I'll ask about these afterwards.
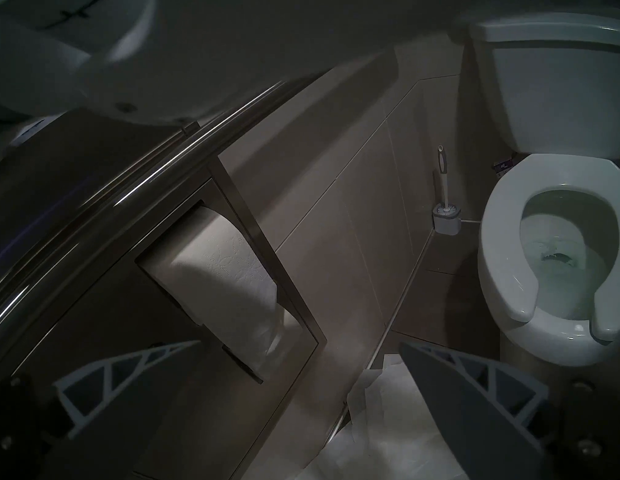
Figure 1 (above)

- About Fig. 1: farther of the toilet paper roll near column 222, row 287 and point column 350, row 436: point column 350, row 436
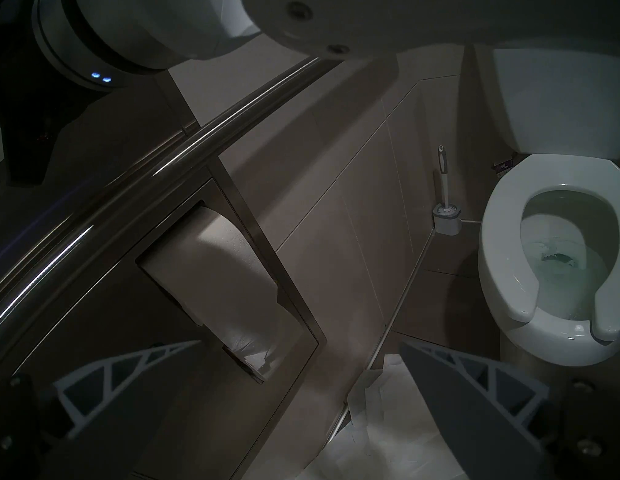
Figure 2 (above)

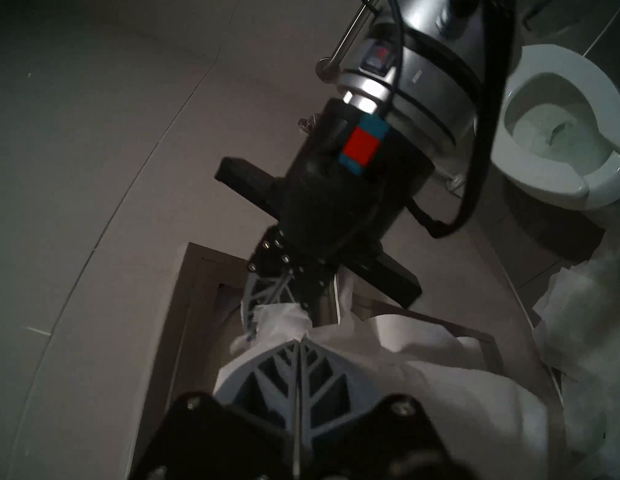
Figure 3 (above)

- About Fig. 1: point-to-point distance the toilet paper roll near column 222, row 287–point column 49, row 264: 20 cm
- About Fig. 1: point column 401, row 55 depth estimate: 88 cm
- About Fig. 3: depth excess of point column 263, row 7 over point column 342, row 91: 74 cm
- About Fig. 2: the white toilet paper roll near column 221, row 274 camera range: 39 cm
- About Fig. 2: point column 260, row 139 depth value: 49 cm
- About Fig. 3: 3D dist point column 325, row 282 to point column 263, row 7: 107 cm
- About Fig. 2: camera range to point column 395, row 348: 98 cm
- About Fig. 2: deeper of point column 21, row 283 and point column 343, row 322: point column 343, row 322
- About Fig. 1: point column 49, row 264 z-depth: 23 cm
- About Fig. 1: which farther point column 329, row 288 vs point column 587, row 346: point column 329, row 288
